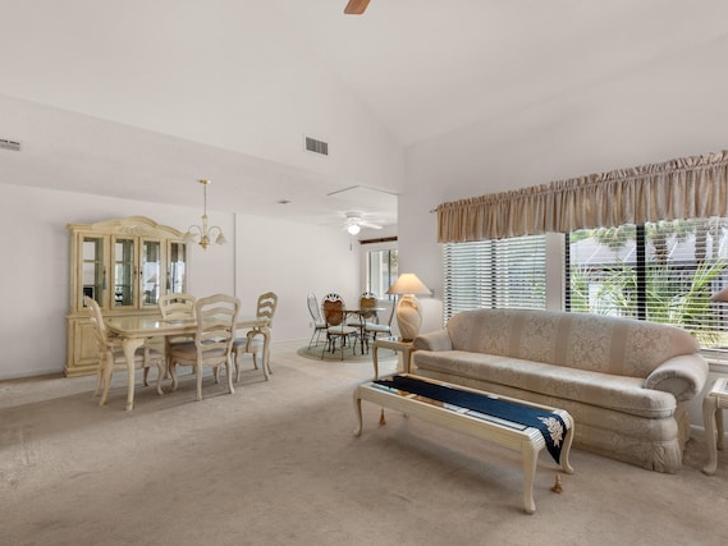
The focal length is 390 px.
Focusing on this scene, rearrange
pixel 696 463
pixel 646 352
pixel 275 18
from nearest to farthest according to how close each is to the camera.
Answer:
pixel 696 463 < pixel 646 352 < pixel 275 18

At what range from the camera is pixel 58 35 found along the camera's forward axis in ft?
8.74

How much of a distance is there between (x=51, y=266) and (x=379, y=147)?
4479 millimetres

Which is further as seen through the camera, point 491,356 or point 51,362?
point 51,362

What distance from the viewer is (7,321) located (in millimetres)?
4613

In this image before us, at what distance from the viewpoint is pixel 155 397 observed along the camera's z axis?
12.6 ft

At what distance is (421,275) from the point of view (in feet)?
16.5

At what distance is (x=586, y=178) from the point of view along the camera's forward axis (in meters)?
3.51

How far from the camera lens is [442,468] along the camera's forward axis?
2396 millimetres

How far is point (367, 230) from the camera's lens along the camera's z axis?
8.41 metres

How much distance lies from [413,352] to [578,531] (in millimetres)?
2189

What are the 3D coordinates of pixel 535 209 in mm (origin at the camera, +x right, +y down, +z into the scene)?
(1692, -633, 3841)

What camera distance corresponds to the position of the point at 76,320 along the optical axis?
4.70 m

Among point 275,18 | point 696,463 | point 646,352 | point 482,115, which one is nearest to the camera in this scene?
point 696,463

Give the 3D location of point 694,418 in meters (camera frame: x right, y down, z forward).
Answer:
(2.55, 1.13, 3.03)

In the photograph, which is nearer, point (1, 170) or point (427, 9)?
point (427, 9)

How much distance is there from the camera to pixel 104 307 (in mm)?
4964

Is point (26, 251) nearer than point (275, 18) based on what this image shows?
No

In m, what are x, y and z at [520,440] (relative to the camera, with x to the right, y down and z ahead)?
(0.80, 0.86, 2.00)

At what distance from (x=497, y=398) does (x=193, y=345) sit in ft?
10.1

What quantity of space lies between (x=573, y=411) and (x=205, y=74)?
12.9 feet

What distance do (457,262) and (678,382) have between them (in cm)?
255

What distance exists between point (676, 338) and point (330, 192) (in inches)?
153
